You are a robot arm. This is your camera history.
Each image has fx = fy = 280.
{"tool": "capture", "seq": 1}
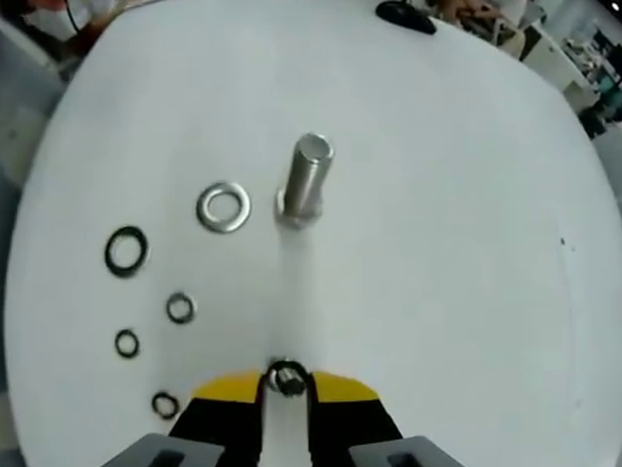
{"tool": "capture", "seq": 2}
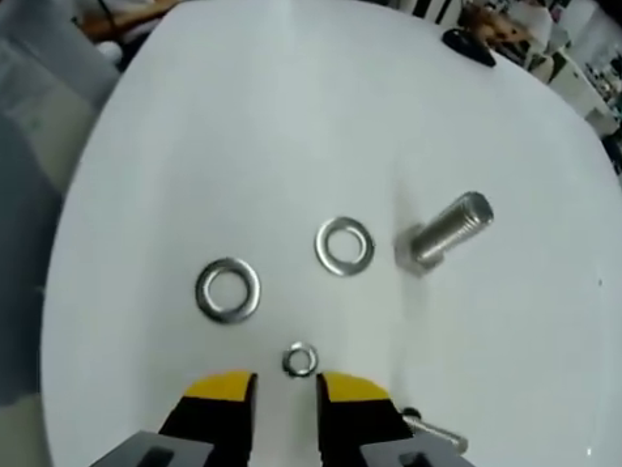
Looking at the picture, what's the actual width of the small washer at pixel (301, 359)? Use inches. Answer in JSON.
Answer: {"result_in": 0.7}
